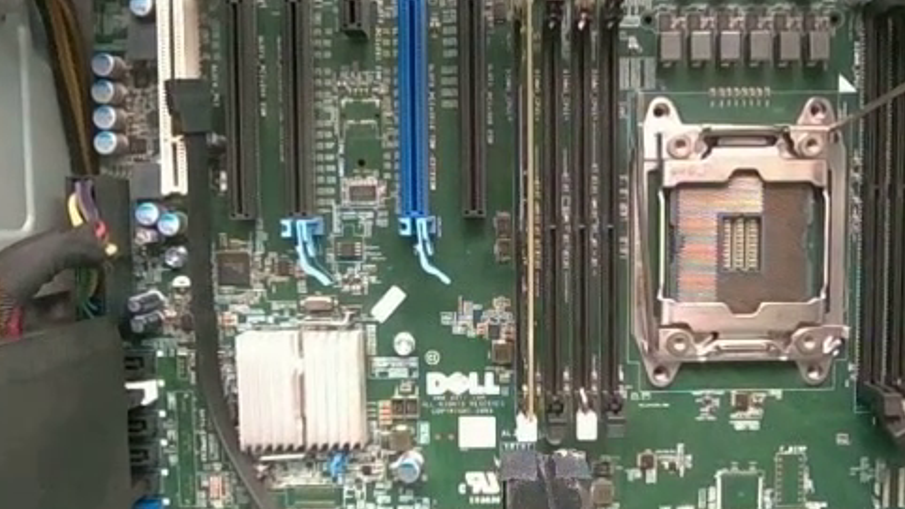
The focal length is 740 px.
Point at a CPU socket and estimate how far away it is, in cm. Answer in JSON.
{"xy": [736, 203], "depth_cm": 26.3}
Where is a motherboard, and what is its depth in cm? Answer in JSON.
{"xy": [552, 194], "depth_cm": 26.4}
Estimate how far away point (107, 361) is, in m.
0.24
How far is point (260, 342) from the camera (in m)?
0.26
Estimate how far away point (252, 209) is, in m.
0.26
